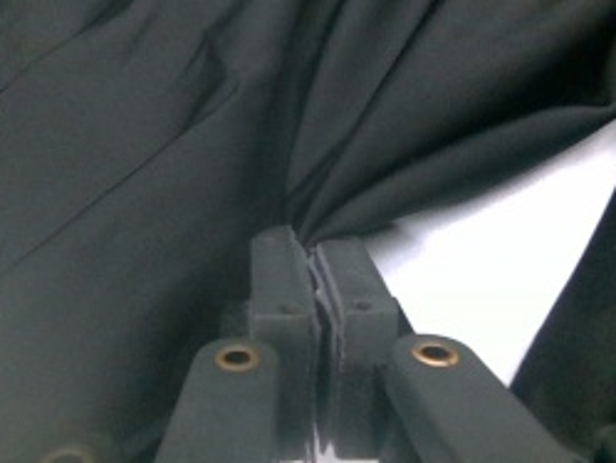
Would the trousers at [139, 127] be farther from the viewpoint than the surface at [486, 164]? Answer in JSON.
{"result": true}

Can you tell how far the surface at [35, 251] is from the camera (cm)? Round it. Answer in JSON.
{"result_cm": 12}

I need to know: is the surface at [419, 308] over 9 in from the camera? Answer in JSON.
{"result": false}

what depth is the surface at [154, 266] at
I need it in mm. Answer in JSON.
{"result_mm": 107}

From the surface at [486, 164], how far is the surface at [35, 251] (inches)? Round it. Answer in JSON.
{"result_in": 4}

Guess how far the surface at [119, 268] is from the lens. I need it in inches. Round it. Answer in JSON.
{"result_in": 4}

